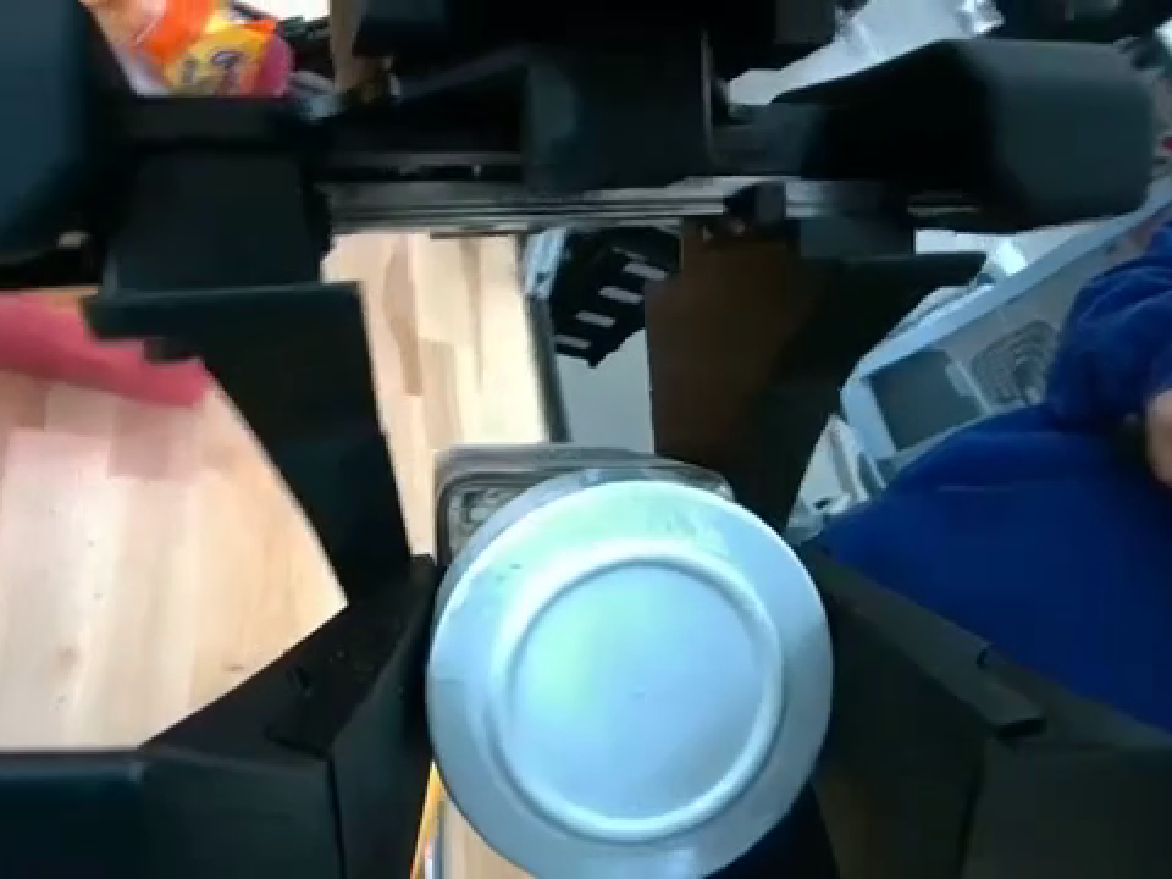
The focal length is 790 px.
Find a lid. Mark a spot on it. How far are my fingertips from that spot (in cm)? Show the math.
Where the fingertips would meet: pixel (607, 585), depth: about 11.0 cm
Lid: pixel (633, 643), depth: about 8.1 cm
Ahead = object depth - fingertip depth = 8.1 - 11.0 = -2.9 cm
Right of the fingertips: about 0.0 cm
Down from the fingertips: about 0.1 cm
Distance = sqrt(ahead^2 + right^2 + down^2) = sqrt((-2.9)^2 + 0.0^2 + 0.1^2) = 2.9 cm
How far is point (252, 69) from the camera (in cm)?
44.5
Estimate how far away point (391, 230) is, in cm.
11.1
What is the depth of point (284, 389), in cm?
9.4
